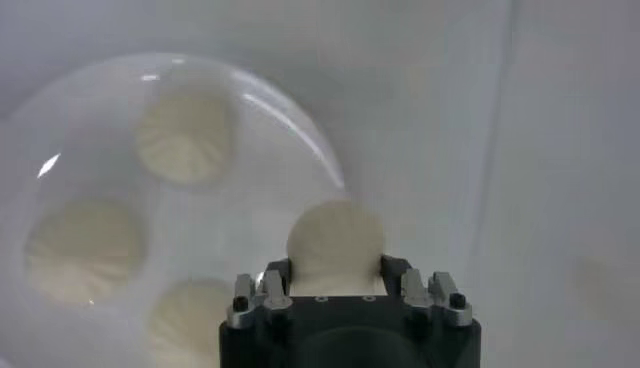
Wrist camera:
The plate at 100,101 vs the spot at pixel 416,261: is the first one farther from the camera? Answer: No.
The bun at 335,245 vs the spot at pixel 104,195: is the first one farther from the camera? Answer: No.
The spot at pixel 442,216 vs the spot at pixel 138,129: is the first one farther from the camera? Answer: Yes.
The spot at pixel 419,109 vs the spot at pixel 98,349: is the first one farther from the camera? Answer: Yes.
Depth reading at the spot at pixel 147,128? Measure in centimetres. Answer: 29
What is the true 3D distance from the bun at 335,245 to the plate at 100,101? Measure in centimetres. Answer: 23
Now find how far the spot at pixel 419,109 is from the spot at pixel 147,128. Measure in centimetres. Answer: 29
